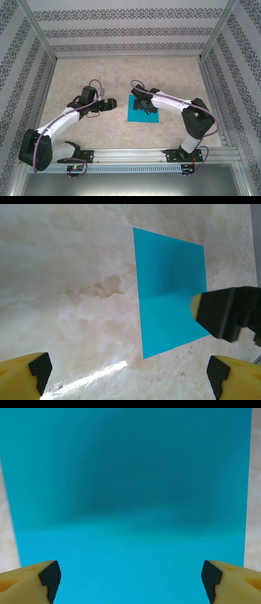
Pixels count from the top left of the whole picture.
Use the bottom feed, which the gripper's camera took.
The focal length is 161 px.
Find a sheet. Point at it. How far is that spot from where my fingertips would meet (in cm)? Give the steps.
Where the fingertips would meet: at (131, 568), depth ≈ 9.3 cm
Sheet: at (130, 510), depth ≈ 13.2 cm
Ahead = object depth − fingertip depth = 13.2 − 9.3 = 3.9 cm
Right of the fingertips ≈ -0.1 cm
Down from the fingertips ≈ -3.3 cm
Distance = √(ahead² + right² + down²) = √(3.9² + (-0.1)² + (-3.3)²) = 5.1 cm
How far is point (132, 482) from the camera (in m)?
0.13
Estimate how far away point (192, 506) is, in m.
0.13
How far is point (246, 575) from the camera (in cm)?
7.0
